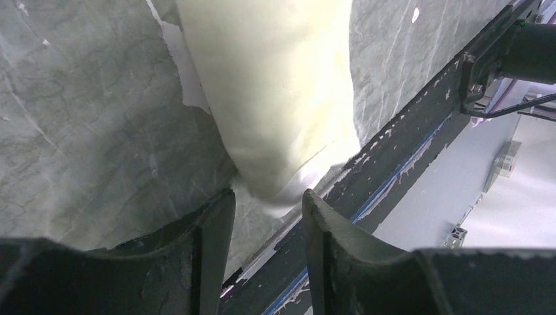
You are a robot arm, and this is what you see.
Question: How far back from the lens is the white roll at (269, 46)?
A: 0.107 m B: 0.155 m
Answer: A

